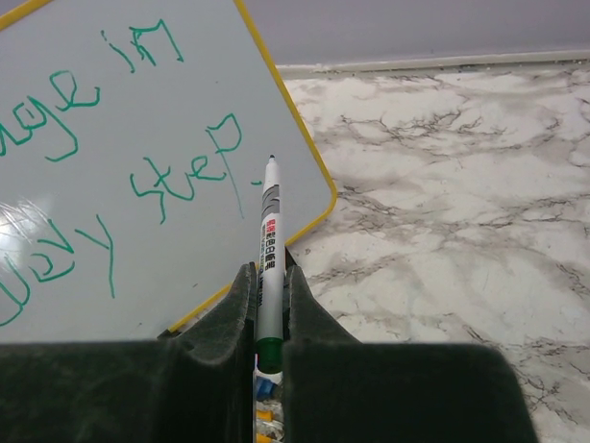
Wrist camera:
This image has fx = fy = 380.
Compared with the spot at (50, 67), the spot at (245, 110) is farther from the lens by 6.8 cm.
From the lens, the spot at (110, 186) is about 30.4 cm away.
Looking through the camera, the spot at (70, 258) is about 31.1 cm away.
